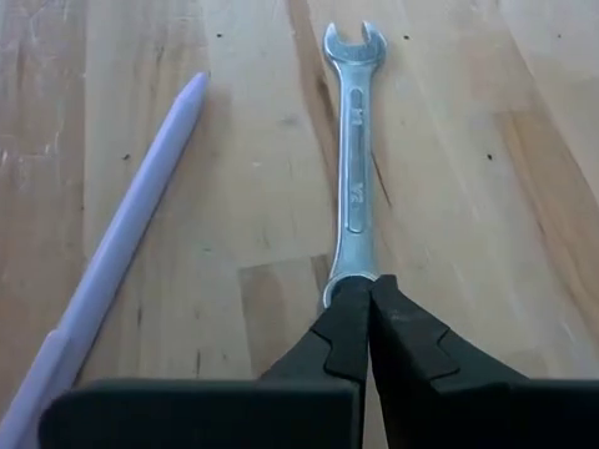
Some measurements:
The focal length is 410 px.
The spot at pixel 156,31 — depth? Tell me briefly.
I'd say 6 inches.
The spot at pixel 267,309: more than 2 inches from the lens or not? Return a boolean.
true
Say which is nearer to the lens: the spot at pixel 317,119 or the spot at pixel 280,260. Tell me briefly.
I'd say the spot at pixel 280,260.
